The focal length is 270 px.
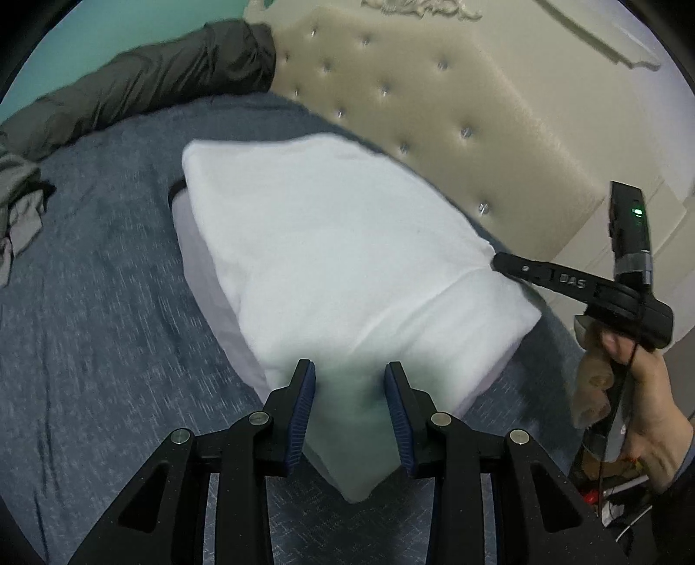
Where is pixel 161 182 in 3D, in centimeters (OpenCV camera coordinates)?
(-28.8, -17.8, 31.8)

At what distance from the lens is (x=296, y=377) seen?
0.327ft

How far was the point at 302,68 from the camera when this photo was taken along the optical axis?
514 millimetres

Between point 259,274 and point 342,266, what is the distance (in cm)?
4.6

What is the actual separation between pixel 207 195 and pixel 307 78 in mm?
603

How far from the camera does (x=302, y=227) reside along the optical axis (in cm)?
16.2

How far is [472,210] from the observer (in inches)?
16.73

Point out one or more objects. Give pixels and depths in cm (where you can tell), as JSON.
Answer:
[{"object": "dark grey rolled duvet", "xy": [152, 83]}, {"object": "cream tufted headboard", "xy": [435, 108], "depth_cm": 37.5}, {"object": "blue bedsheet", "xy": [87, 325]}, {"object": "folded white garment", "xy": [339, 243], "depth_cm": 15.7}]

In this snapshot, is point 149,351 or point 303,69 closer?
point 149,351

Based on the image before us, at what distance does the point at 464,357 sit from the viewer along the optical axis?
0.457ft

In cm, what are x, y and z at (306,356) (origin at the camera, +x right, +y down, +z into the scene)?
(-1.9, 2.7, 12.2)

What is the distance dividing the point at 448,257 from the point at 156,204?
0.371 m

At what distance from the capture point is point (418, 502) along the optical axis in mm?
169

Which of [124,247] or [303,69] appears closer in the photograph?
[124,247]

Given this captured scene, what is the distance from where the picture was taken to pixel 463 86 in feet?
1.037

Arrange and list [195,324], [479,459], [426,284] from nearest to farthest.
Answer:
[479,459] < [426,284] < [195,324]

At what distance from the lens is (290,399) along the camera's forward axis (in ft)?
0.284
